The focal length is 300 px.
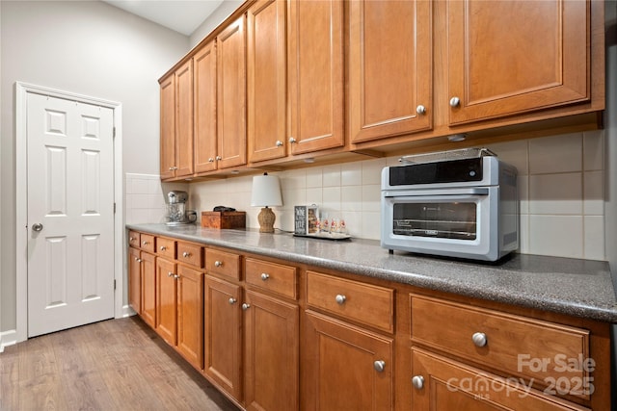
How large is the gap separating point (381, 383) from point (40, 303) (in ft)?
9.47

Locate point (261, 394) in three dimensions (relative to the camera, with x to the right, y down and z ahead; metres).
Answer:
(-0.21, 0.86, 1.35)

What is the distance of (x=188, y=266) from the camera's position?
74.8 inches

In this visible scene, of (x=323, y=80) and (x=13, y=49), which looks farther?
(x=13, y=49)

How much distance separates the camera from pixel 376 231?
1.62m

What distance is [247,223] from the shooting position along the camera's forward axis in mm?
2516

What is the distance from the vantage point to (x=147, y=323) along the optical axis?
2.51 m

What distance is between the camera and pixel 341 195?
5.92ft

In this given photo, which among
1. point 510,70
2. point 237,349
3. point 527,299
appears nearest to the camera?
point 527,299

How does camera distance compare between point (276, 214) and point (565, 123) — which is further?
point (276, 214)

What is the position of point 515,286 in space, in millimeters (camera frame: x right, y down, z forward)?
(507, 199, 732)

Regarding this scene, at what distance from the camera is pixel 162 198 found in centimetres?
318

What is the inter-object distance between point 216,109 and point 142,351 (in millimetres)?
1907

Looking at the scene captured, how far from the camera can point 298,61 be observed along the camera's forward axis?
1.63 m

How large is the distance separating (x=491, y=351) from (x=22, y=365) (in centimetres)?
283

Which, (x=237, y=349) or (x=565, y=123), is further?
(x=237, y=349)

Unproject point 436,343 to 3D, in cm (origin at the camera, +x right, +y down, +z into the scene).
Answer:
(35, 38, 82)

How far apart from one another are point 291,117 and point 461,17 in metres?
0.91

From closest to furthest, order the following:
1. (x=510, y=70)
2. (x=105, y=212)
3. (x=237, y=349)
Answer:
(x=510, y=70)
(x=237, y=349)
(x=105, y=212)

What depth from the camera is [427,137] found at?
117cm

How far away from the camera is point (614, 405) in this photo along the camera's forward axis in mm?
676

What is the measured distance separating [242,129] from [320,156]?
0.70m

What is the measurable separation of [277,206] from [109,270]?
1852 mm
